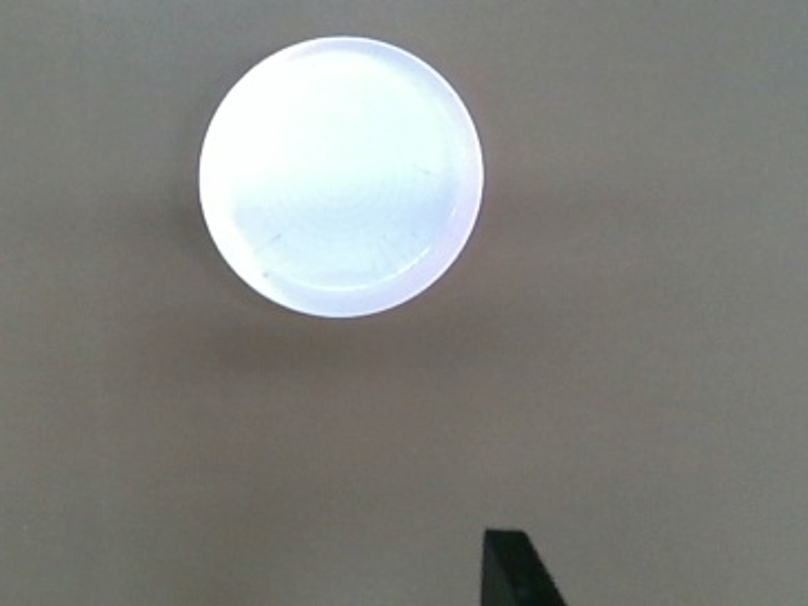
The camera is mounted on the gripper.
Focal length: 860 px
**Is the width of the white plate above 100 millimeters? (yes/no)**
yes

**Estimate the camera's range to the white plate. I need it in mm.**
approximately 569 millimeters

